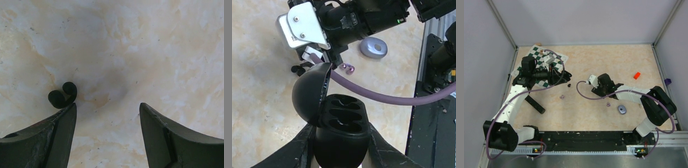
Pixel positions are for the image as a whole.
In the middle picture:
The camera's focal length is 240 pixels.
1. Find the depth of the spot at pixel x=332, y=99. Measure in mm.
125
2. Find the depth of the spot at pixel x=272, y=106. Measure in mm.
397
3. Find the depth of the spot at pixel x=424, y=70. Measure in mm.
591
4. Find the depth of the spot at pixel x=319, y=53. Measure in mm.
292
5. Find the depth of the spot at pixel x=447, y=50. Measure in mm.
568
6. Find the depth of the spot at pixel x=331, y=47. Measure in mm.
341
